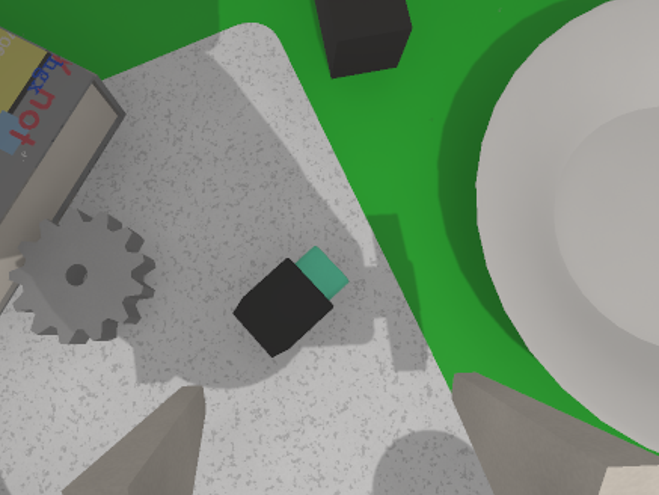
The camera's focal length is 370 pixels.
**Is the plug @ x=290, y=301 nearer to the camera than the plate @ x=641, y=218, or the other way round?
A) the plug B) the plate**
A)

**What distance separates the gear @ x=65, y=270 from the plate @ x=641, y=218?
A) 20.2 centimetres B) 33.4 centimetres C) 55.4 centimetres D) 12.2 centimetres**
A)

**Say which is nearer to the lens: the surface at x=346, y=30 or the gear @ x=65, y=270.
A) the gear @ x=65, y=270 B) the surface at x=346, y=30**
A)

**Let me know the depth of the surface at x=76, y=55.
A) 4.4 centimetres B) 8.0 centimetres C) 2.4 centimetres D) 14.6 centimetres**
D)

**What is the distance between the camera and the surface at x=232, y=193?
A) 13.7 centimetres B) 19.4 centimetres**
A)

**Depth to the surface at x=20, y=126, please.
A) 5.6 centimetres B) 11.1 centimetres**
B)

